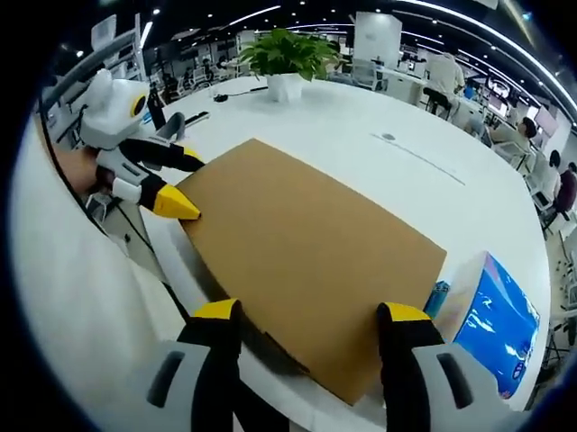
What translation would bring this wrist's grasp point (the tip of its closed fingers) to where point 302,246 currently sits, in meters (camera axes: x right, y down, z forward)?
(-0.012, -0.034, 0.025)

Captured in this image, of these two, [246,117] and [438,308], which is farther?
[246,117]

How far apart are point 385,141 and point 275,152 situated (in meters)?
0.357

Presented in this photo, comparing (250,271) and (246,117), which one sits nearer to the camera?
(250,271)

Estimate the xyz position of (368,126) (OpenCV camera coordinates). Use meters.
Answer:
(0.198, -0.288, 0.512)

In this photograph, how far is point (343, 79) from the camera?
7.024 ft

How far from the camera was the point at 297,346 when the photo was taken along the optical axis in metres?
0.103

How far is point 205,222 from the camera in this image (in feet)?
0.555

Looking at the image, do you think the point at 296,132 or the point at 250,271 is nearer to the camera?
the point at 250,271

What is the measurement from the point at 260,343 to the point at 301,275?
118 millimetres

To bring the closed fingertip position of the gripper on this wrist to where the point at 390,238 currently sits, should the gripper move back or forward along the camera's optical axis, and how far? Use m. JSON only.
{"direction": "forward", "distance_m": 0.027}

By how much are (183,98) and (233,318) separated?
170.2 cm

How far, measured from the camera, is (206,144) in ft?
1.508

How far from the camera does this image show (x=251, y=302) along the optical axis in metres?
0.123

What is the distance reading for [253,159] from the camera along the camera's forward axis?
0.757 ft

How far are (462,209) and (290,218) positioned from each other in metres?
0.377

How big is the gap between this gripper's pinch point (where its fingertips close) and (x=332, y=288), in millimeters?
11

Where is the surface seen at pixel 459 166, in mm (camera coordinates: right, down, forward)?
(462, -160, 408)

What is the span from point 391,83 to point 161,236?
326.6cm

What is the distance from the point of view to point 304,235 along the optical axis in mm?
159

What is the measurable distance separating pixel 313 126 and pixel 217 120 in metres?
0.371

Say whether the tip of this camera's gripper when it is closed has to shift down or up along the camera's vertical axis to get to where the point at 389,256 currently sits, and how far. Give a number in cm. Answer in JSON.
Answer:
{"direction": "up", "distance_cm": 2.5}

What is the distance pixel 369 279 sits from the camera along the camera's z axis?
13.3cm

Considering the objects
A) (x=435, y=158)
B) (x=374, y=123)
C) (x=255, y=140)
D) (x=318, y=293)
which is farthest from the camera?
(x=374, y=123)

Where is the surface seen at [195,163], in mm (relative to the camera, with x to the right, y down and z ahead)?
(-148, -77, 221)

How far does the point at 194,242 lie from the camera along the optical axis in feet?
0.510

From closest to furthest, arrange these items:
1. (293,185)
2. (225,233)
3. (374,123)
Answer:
(225,233), (293,185), (374,123)
